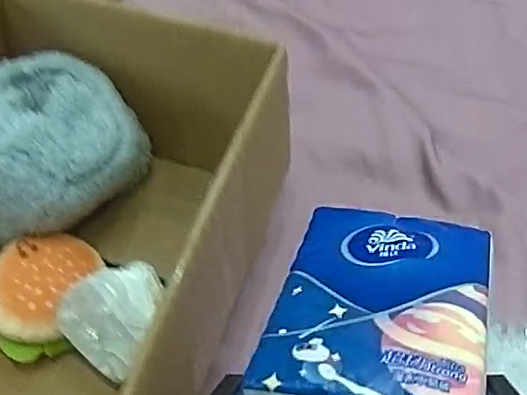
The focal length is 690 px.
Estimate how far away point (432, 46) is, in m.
0.43
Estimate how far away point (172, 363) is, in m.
0.21
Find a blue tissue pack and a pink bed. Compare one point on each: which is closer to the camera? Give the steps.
Blue tissue pack: at (381, 331), depth: about 13.8 cm
Pink bed: at (469, 54), depth: about 43.0 cm
Comparison: 13.8 < 43.0
Answer: blue tissue pack
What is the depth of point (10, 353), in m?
0.26
